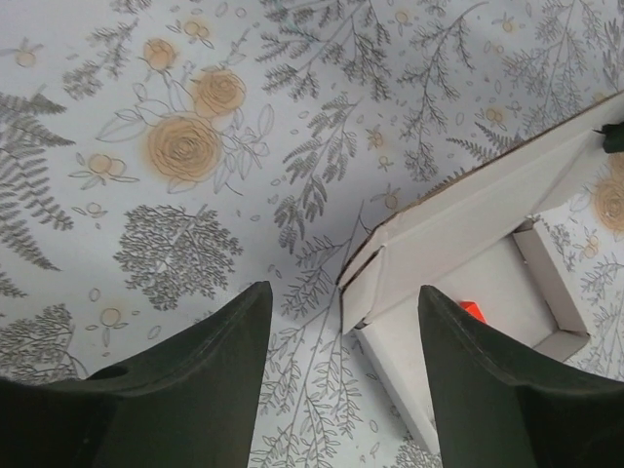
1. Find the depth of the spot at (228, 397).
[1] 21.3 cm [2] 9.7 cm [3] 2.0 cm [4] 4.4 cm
2
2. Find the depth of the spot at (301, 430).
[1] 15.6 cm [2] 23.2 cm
2
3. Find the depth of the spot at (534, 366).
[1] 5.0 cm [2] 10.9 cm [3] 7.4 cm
3
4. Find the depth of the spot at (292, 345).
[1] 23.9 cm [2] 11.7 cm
1
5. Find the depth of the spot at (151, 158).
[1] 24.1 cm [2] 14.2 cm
1
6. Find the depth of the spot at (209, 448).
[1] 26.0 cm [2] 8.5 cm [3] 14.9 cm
2
